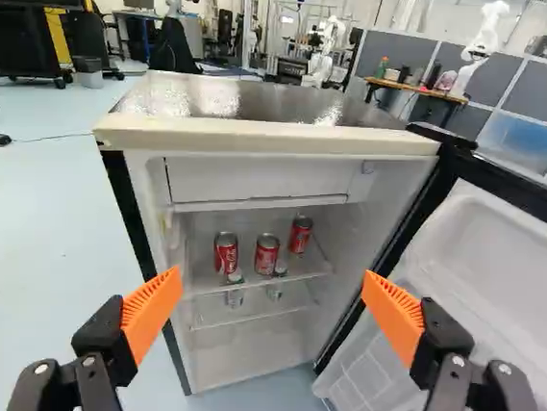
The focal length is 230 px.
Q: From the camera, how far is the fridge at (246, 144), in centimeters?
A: 26.7 cm
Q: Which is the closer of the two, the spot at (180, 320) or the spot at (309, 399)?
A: the spot at (180, 320)
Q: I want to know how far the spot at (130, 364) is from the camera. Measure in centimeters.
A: 10.8 cm
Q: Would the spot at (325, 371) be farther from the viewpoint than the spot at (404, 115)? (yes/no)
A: no
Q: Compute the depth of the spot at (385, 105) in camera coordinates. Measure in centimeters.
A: 318.3 cm
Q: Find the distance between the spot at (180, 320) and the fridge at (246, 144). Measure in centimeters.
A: 39.0 cm
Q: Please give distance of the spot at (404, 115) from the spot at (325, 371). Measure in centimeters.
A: 332.6 cm
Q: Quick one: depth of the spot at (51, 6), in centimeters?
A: 245.2 cm
